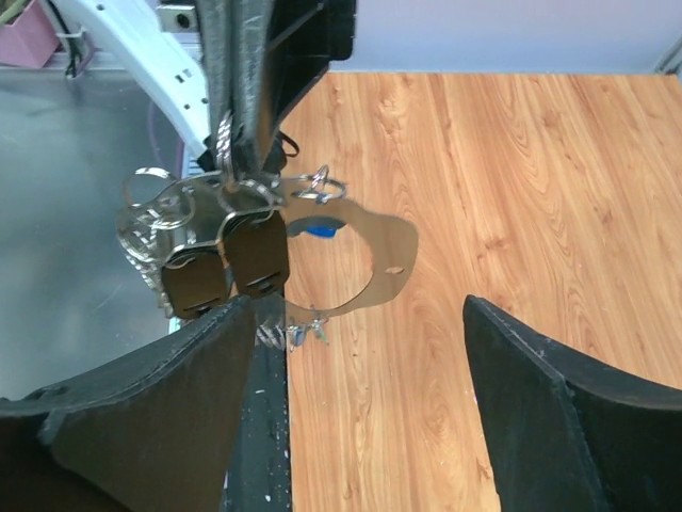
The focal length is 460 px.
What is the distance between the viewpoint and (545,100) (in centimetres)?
73.7

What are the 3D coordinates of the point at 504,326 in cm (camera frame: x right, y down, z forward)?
(4.0, 1.7, 11.1)

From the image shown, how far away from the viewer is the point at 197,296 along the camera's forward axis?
157 mm

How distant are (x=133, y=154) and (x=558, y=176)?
612 millimetres

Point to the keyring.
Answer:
(236, 197)

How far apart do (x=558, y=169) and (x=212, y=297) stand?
0.655m

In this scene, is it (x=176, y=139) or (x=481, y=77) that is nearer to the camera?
(x=176, y=139)

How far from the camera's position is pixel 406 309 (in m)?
0.561

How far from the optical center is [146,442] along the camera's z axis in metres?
0.078

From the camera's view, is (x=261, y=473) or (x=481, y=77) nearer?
(x=261, y=473)

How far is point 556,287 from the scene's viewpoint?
587 mm

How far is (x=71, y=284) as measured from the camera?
551mm

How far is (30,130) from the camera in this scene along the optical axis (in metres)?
0.646

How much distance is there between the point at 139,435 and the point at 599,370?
8.3 cm

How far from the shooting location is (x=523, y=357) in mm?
94

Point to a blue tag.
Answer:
[321,230]

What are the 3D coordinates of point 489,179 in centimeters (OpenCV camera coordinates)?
(21.7, -11.1, 65.7)

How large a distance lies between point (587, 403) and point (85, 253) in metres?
0.610

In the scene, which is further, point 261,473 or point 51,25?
point 51,25
